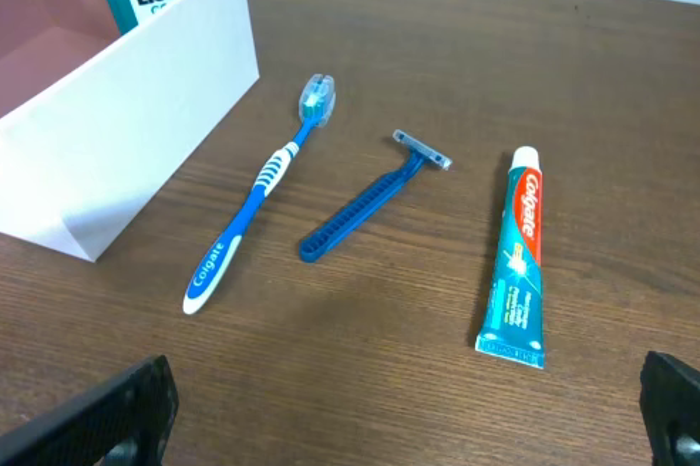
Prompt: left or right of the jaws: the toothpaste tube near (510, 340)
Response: right

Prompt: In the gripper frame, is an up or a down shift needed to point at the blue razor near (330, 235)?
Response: down

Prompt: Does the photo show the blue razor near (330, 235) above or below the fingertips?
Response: above

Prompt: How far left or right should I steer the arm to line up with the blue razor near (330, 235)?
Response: left: 4.0 centimeters

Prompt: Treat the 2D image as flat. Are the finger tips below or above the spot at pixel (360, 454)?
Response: above

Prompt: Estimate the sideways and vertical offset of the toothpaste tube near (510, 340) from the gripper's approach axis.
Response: right: 5.6 centimeters, down: 8.2 centimeters

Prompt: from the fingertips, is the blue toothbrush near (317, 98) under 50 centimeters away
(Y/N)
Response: Y

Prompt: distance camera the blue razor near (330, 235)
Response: 26.9 centimeters

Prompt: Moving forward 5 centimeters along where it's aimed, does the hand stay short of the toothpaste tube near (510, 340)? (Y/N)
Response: Y

